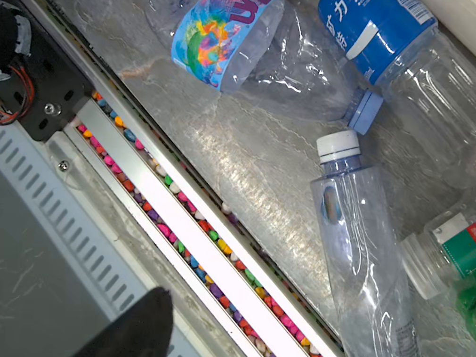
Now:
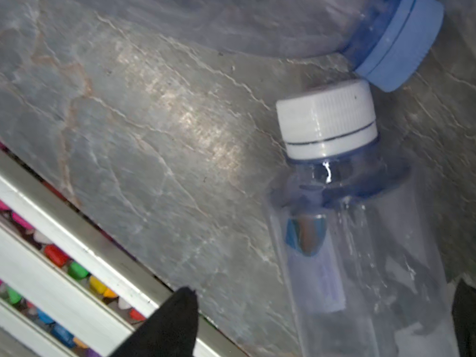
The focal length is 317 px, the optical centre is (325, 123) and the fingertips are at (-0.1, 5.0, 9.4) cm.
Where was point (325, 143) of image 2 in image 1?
[335, 153]
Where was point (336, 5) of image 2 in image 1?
[339, 100]
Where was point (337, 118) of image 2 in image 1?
[340, 143]
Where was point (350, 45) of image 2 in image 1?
[344, 115]
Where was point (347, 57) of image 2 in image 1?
[344, 120]
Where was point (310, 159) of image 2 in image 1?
[329, 161]
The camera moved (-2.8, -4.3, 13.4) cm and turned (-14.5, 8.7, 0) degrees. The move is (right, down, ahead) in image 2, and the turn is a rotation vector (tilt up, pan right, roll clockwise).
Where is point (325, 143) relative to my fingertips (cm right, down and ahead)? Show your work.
Match in image 1: (335, 153)
Lens distortion: small
With the camera's turn undone = (335, 153) rotated by (14.5, -8.7, 0) degrees = (286, 72)
Shift in y = 72 - 143 = -71 px
Pixels from centre = 72 - 123 = -51 px
Depth = (focal length * move down - pixels from centre * move ahead) / shift = (317 * (-4.3) - (-51) * 13.4) / (-71) = (-1363.1 - (-683.4)) / (-71) = -679.7 / (-71) = 9.6 cm
Right of the camera = (x - centre x) * depth / focal length = (325 - 325) * 9.6 / 317 = 0.0 cm
Down from the camera = (y - centre y) * depth / focal length = (143 - 123) * 9.6 / 317 = 0.6 cm
From the fingertips = (right, down, depth) - fingertips = (0.0, 0.6, 9.6) - (-0.1, 5.0, 9.4) = (0.1, -4.4, 0.2) cm
Between the fingers? no
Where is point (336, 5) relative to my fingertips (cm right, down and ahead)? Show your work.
Match in image 1: (339, 100)
Lens distortion: small
With the camera's turn undone = (339, 100) rotated by (14.5, -8.7, 0) degrees = (290, 16)
Shift in x = 290 - 336 = -46 px
Pixels from centre = 290 - 325 = -35 px
Depth = (focal length * move right - pixels from centre * move ahead) / shift = (317 * (-2.8) - (-35) * 13.4) / (-46) = (-887.6 - (-469)) / (-46) = -418.6 / (-46) = 9.1 cm
Right of the camera ~ 0.3 cm
Down from the camera ~ -3.2 cm
From the fingertips = (right, down, depth) - fingertips = (0.3, -3.2, 9.1) - (-0.1, 5.0, 9.4) = (0.4, -8.2, -0.3) cm
Between the fingers? no
